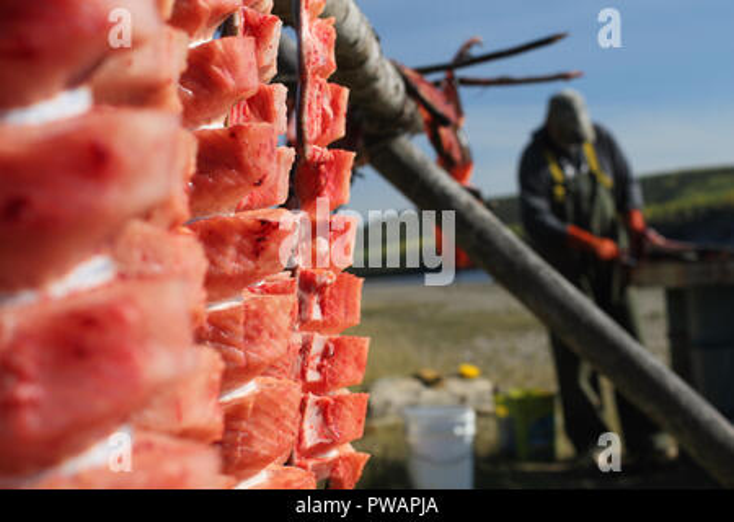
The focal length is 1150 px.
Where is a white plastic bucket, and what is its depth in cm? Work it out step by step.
Position in the image: (441, 446)
Endpoints: (436, 406), (446, 488)
Apparent size = sqrt((446 - 436)^2 + (488 - 406)^2) = 83 px
Real size ≈ 35.2 cm
Depth = focal length * real size / apparent size = 1150 * 35.2 / 83 = 487.7 cm
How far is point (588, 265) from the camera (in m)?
5.228
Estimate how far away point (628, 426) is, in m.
5.241
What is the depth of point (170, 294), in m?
2.033
